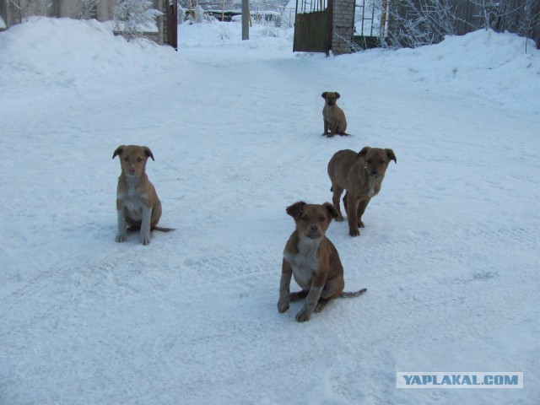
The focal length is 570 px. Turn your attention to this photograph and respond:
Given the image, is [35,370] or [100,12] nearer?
[35,370]

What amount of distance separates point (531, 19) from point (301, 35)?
40.2 ft

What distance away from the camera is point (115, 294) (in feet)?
14.6

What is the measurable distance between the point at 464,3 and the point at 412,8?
3.38 meters

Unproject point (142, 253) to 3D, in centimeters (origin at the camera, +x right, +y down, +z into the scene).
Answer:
(-119, 48, 526)

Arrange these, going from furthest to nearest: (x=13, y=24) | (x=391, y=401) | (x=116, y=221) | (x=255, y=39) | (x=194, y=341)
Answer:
(x=255, y=39)
(x=13, y=24)
(x=116, y=221)
(x=194, y=341)
(x=391, y=401)

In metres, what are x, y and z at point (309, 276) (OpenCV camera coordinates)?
(0.28, 0.52, 4.01)

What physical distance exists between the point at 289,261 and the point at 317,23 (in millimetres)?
21346

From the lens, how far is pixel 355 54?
20.7 metres

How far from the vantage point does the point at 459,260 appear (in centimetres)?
514

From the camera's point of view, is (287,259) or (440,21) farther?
(440,21)

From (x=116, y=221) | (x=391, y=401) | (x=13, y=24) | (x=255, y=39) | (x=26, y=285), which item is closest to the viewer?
(x=391, y=401)

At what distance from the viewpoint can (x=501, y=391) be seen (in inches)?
128

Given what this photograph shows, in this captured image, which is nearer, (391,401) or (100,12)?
(391,401)

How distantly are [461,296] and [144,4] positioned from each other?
53.5 ft

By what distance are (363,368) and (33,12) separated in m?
14.6

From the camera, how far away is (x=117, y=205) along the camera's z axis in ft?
17.9

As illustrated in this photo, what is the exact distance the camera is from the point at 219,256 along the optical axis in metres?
5.18

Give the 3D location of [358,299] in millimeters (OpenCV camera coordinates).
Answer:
(686, 758, 4398)

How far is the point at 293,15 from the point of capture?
47.9 metres

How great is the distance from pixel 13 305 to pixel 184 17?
44.6 meters

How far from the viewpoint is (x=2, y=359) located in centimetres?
358

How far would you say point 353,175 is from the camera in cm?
578
